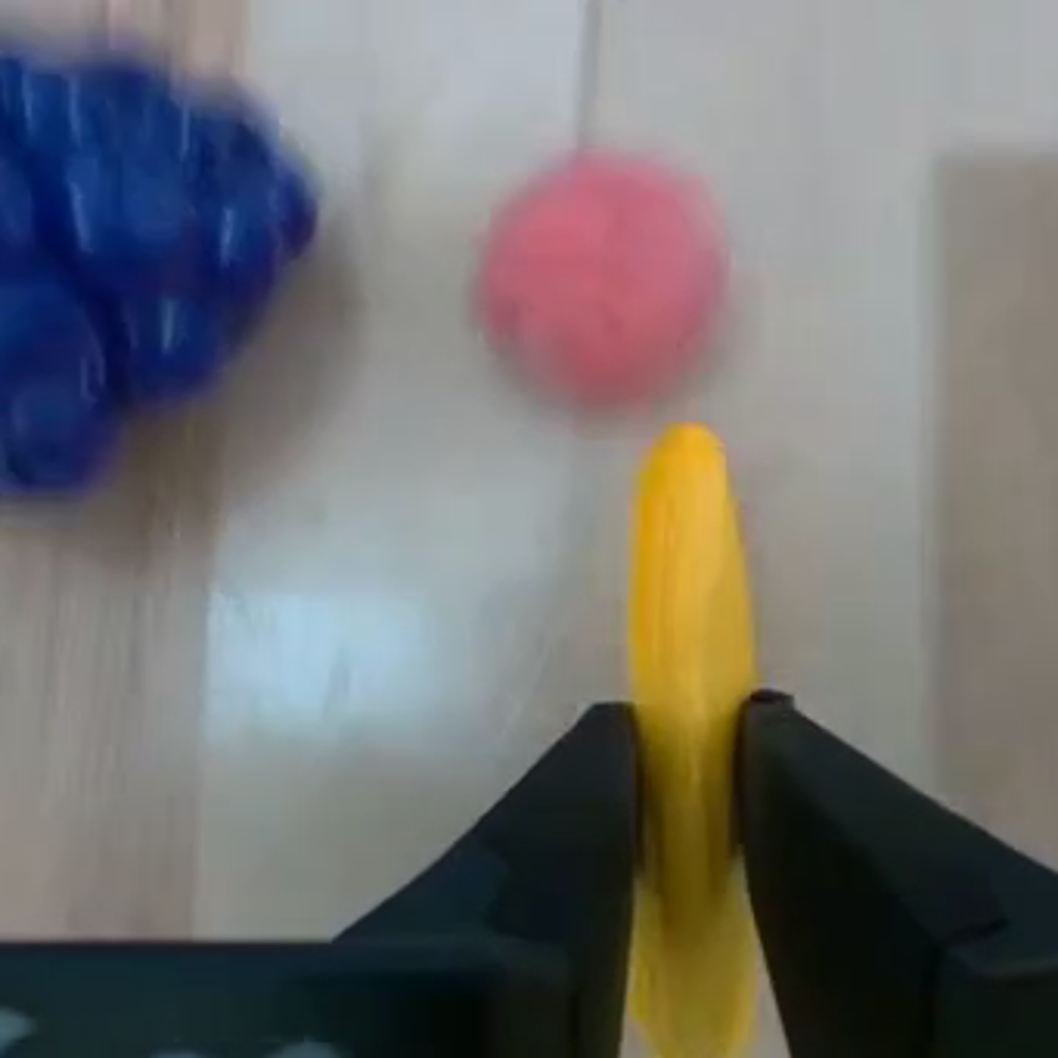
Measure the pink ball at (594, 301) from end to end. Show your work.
Physical size ~ 2.6 cm
Endpoints: (564, 392), (640, 163)
Size in pixels = sqrt((640 - 564)**2 + (392 - 163)**2) = 241 px
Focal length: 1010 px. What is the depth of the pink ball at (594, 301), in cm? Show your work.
Depth = focal length * physical size / size in pixels = 1010 * 2.6 / 241 = 10.9 cm
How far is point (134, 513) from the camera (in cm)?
12.3
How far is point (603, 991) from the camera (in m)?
0.067
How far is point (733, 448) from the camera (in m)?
0.121
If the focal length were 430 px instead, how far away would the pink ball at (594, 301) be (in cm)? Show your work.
Depth = focal length * physical size / size in pixels = 430 * 2.6 / 241 = 4.6 cm
